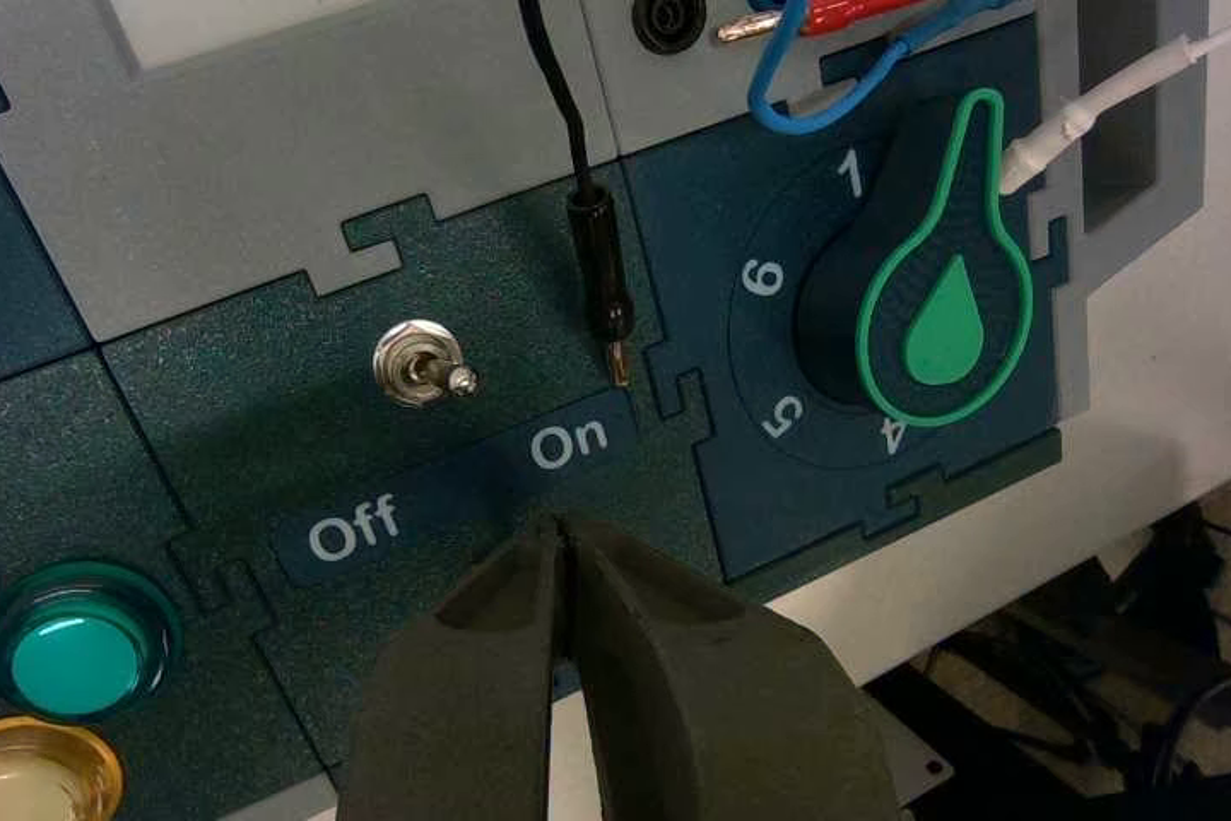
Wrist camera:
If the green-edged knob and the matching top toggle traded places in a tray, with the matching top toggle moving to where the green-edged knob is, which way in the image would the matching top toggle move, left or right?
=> right
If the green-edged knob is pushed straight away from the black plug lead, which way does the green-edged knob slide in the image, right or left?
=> right
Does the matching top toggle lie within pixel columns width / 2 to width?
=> no
